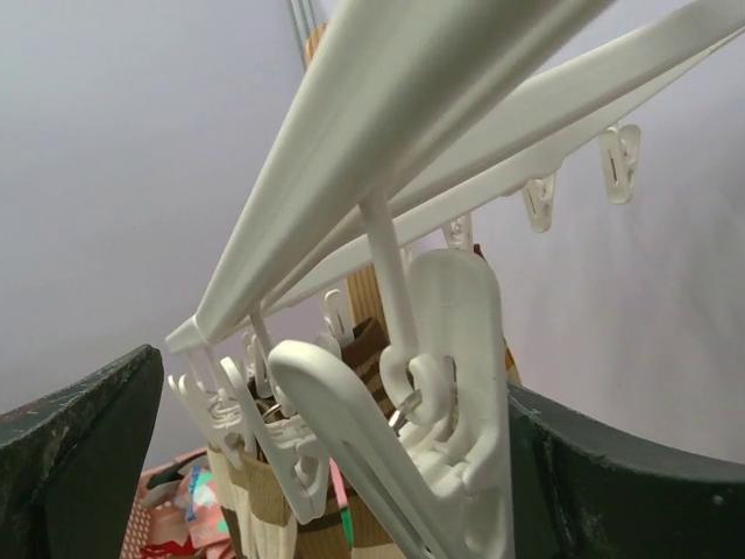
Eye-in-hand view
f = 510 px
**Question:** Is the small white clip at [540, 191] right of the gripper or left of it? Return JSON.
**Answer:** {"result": "right"}

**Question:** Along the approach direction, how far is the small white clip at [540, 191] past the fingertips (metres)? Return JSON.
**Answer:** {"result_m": 0.238}

